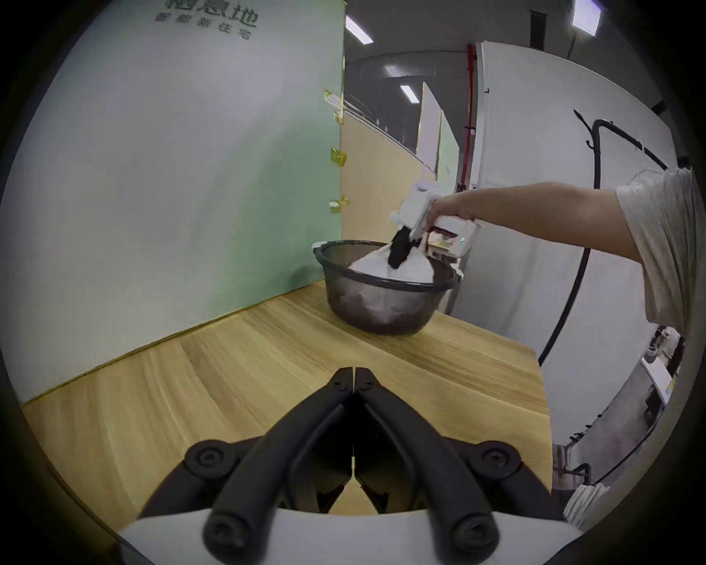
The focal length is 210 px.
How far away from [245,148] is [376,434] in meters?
0.563

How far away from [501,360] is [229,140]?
2.708ft

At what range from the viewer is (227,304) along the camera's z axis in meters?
0.444

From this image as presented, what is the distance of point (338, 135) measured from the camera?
0.643m

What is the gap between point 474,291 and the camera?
0.805 meters

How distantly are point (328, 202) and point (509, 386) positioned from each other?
739mm

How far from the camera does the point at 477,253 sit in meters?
0.764

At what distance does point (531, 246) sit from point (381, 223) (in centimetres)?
72.8

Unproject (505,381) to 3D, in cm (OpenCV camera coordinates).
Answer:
(32.8, 21.2, 33.9)

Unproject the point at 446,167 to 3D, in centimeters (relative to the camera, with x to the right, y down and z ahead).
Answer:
(107.5, -133.3, 201.0)

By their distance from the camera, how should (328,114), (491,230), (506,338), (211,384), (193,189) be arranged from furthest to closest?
(491,230) → (328,114) → (506,338) → (193,189) → (211,384)

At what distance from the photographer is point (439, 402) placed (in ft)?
0.988

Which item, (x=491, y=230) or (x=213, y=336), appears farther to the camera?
(x=491, y=230)

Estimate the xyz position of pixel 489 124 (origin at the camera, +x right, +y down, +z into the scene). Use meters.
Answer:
(0.560, -0.653, 0.574)

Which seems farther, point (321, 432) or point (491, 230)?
point (491, 230)

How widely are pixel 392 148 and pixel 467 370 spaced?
1.116 metres

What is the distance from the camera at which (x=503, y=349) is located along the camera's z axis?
448 millimetres

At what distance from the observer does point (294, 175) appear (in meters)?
0.537

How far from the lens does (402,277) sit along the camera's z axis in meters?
0.502

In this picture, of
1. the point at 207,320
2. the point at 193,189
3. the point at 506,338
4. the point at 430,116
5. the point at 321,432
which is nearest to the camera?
the point at 321,432

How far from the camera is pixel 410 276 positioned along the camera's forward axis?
1.631 ft

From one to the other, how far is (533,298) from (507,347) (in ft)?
1.235

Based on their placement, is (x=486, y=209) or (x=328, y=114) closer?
(x=486, y=209)
